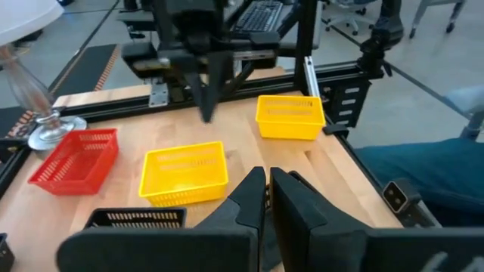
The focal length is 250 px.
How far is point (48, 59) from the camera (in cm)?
325.9
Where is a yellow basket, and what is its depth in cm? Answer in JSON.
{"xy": [295, 125], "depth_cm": 54.9}
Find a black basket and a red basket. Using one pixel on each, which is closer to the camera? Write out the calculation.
Black basket: pixel (126, 217), depth ≈ 40.0 cm
Red basket: pixel (71, 174), depth ≈ 52.4 cm
Depths: 40.0 < 52.4
Answer: black basket
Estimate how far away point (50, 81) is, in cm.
275.4
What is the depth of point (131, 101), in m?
0.712
